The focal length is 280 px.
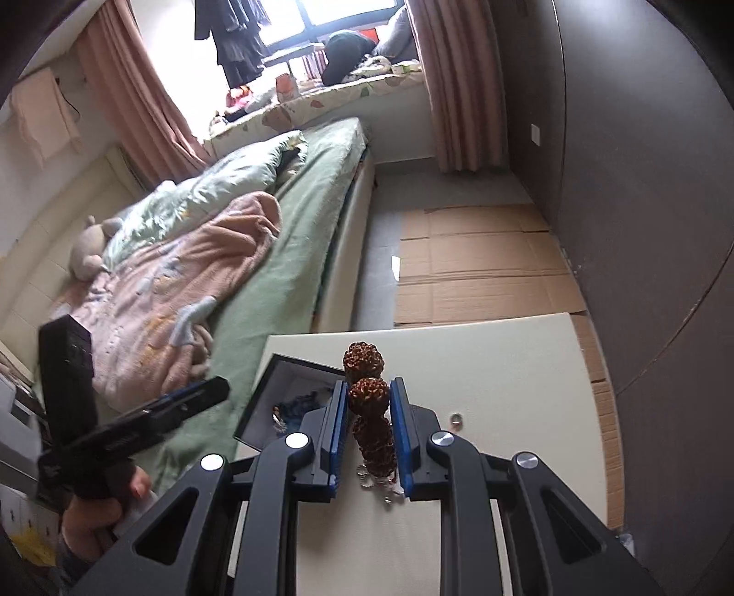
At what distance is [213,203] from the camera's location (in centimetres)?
76.0

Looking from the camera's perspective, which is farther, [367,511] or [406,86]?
[406,86]

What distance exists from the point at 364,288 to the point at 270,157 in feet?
1.963

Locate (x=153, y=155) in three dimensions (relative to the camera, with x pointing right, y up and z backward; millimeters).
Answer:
(-1657, 1225, -1451)

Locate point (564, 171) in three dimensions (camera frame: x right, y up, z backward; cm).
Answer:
(74.1, 53.7, -77.1)

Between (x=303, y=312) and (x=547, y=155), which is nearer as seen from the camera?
(x=303, y=312)

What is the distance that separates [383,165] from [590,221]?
1295 millimetres

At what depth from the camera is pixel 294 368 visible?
34.3 cm

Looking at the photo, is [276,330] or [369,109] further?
[369,109]

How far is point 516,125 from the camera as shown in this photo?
3.602 ft

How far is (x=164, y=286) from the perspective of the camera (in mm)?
487

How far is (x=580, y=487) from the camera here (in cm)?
18.6

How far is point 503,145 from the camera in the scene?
1300 mm

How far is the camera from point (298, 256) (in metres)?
0.585

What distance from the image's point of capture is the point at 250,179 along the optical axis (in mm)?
739

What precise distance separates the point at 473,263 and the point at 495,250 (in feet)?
0.416

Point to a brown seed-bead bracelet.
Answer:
(364, 360)

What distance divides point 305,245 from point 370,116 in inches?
49.20
